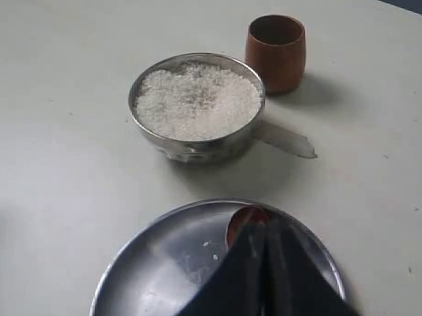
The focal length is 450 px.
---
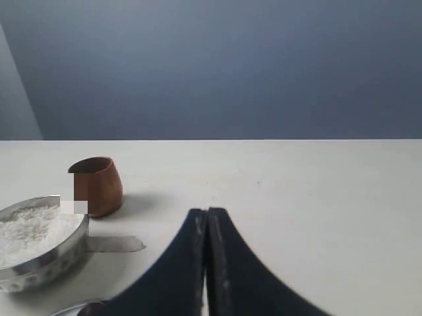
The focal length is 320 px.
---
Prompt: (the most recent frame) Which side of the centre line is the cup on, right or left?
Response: Left

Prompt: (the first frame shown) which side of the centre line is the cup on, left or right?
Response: Right

